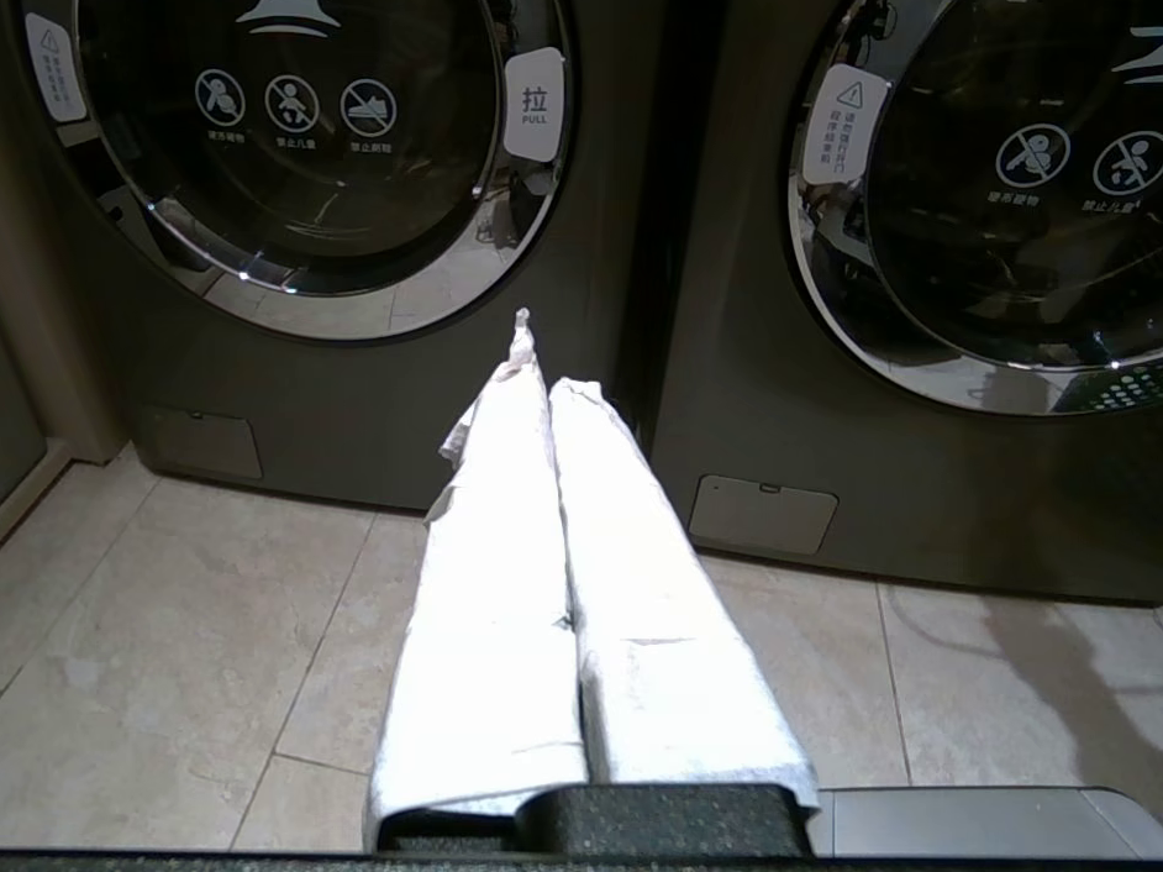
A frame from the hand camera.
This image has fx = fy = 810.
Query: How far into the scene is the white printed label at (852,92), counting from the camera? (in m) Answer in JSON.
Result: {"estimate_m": 0.670}
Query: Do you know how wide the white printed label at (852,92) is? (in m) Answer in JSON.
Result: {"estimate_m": 0.054}
